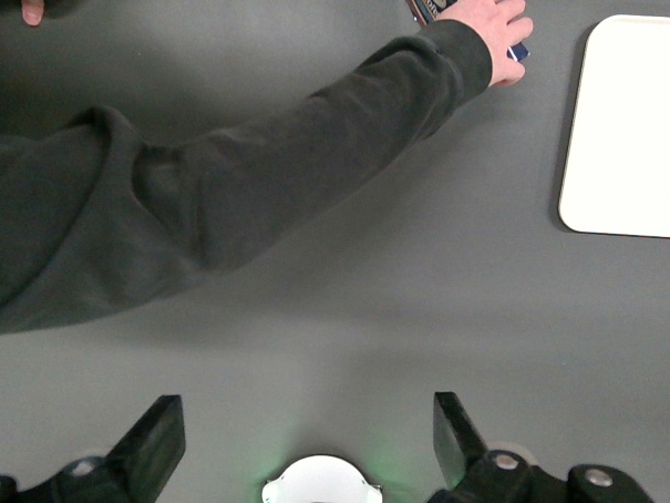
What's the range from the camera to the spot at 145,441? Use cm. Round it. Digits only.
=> 12
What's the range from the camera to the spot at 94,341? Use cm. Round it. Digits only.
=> 60
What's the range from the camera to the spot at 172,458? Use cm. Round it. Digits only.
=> 14
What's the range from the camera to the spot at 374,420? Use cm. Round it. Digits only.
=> 64
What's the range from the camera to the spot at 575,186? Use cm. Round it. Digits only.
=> 51
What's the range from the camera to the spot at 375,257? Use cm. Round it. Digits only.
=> 55
